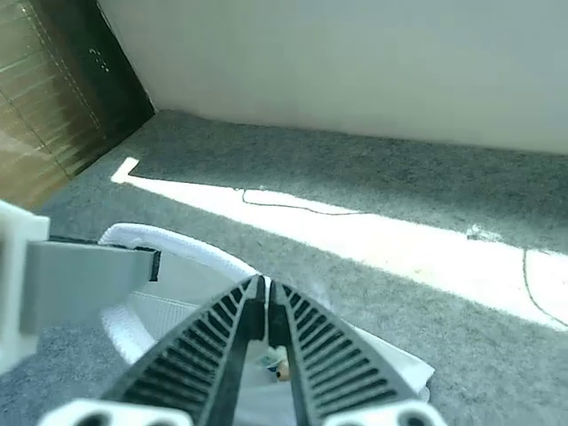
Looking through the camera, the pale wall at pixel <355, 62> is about 18.4 inches away.
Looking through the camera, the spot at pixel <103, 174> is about 24.5 inches away.
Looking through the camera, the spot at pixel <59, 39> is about 25.0 inches away.
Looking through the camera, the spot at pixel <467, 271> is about 13.3 inches away.
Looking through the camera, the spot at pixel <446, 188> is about 16.3 inches away.
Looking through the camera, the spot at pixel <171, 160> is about 23.8 inches away.
